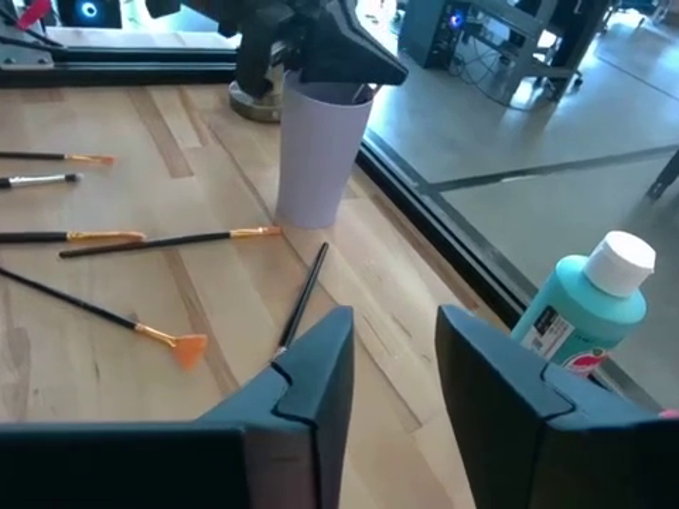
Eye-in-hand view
(1) How far should you strafe to line up with the blue bottle? In inches, please.
Solution: right by 4.1 inches
(2) What is the separation between the fingertips and the thin brush at (188,345)? In inches, please.
Solution: 9.7 inches
(3) how far forward must the claw go to be level with the blue bottle
In inches, please.
Solution: 4.4 inches
